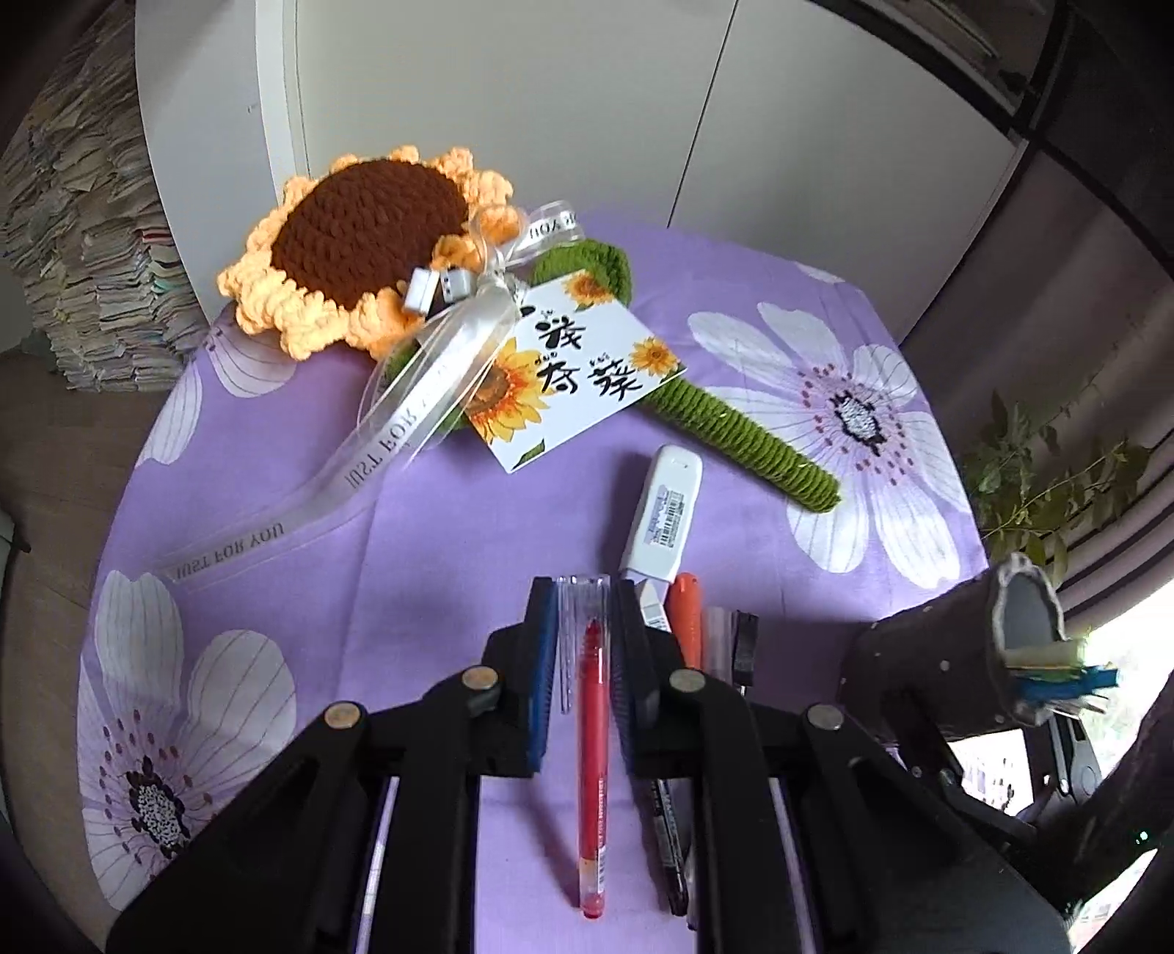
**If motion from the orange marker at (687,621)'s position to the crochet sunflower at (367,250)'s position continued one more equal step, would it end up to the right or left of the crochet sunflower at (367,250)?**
left

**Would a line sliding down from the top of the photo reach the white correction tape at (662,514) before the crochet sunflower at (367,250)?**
no

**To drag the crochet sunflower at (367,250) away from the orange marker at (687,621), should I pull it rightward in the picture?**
no

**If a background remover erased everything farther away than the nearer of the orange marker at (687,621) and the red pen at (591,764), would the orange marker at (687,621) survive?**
no

